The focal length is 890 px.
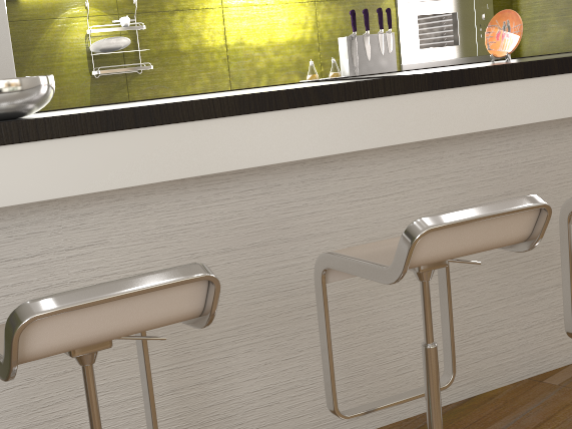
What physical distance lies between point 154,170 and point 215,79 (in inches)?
82.6

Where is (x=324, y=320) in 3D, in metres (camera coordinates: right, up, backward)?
(0.10, -0.27, -2.23)

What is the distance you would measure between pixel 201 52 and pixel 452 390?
204cm

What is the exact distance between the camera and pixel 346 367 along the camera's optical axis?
2835 mm

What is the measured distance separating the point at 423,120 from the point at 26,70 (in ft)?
6.47

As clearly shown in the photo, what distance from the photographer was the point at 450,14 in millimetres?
4896

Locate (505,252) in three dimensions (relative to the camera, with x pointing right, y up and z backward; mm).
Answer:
(766, -131, -3118)

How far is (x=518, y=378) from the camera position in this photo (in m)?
3.21

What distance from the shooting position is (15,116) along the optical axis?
2.30m

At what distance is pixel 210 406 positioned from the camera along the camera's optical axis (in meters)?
2.61

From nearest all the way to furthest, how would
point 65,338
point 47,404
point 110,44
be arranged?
1. point 65,338
2. point 47,404
3. point 110,44

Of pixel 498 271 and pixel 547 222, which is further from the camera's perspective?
pixel 498 271

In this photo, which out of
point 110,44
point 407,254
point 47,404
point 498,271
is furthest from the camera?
point 110,44

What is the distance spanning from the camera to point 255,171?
261cm

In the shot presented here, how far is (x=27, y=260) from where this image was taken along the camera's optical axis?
231 centimetres

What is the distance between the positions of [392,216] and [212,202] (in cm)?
64

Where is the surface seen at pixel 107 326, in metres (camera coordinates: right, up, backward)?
(-0.32, -0.20, -1.59)

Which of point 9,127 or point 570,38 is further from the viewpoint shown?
point 570,38

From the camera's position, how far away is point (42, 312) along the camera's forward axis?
57.4 inches

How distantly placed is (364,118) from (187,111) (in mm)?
544

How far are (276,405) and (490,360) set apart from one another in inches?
33.6

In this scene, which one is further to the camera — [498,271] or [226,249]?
[498,271]

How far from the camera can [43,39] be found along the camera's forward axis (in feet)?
12.6
